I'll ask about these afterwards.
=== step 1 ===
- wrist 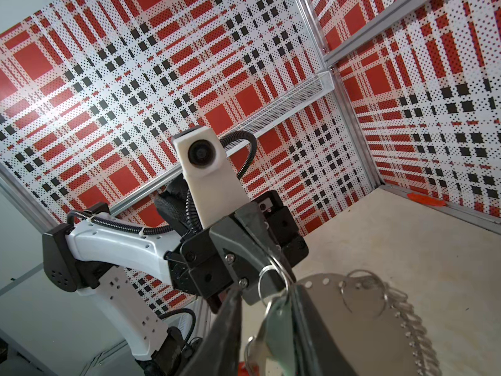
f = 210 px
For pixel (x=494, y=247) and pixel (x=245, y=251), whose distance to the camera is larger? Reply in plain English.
Pixel (x=494, y=247) is the more distant one.
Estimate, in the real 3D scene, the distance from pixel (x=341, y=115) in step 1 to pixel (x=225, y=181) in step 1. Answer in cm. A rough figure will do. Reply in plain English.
Roughly 69 cm in a straight line.
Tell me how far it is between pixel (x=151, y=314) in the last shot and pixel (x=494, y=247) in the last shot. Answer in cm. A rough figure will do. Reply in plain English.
Straight line: 69 cm.
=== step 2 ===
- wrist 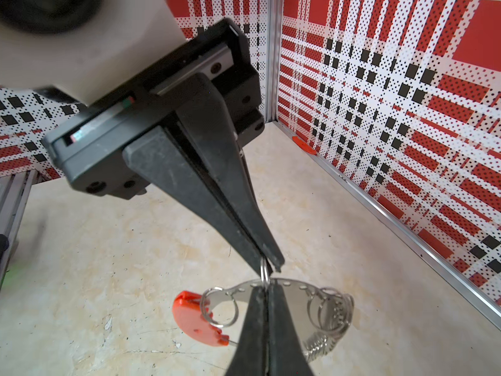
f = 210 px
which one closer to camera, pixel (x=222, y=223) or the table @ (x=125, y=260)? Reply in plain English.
Pixel (x=222, y=223) sits closer.
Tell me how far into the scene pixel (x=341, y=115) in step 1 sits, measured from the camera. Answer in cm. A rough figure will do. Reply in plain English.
74 cm.
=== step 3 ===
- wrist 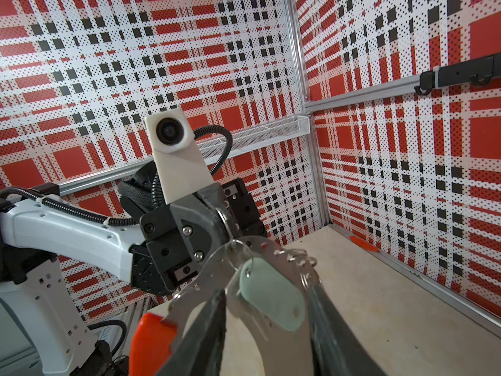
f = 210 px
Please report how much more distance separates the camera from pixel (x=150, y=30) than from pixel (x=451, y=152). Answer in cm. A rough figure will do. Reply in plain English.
Pixel (x=150, y=30) is 23 cm farther back.
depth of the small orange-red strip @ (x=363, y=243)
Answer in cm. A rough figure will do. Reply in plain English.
Maybe 71 cm.
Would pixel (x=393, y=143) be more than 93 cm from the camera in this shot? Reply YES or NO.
NO
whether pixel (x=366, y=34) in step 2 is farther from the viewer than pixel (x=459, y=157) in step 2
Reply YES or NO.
YES
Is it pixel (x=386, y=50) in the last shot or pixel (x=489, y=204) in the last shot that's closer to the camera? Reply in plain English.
That's pixel (x=489, y=204) in the last shot.
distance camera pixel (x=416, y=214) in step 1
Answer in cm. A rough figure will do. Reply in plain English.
About 54 cm.
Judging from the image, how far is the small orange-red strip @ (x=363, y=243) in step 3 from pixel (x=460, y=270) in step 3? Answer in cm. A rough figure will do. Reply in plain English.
Around 26 cm.
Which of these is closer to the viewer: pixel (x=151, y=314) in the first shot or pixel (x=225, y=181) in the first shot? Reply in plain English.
It's pixel (x=225, y=181) in the first shot.
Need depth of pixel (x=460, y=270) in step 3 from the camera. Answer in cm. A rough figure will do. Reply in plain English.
It's 46 cm away.
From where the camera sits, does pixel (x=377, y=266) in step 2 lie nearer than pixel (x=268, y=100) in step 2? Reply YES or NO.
YES
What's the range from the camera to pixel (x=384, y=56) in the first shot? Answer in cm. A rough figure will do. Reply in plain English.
It's roughly 49 cm from the lens.
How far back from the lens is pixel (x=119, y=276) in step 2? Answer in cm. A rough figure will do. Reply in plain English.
It's about 40 cm away.
